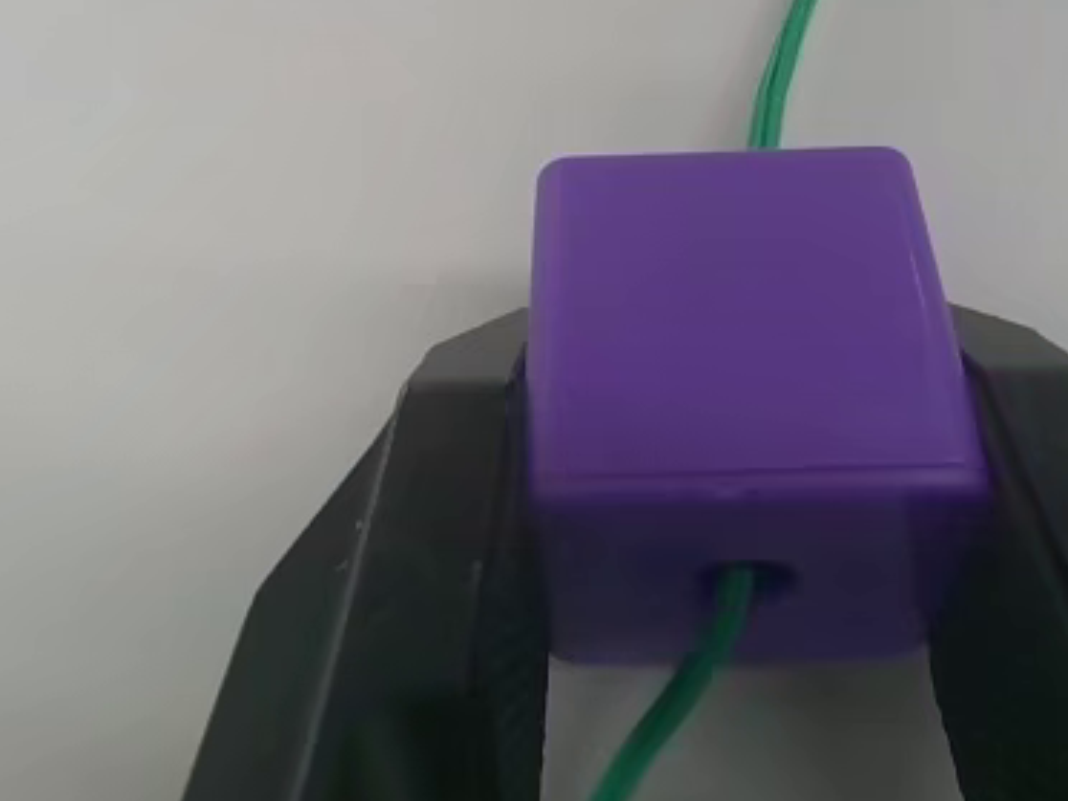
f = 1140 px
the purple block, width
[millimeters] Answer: Roughly 28 mm.
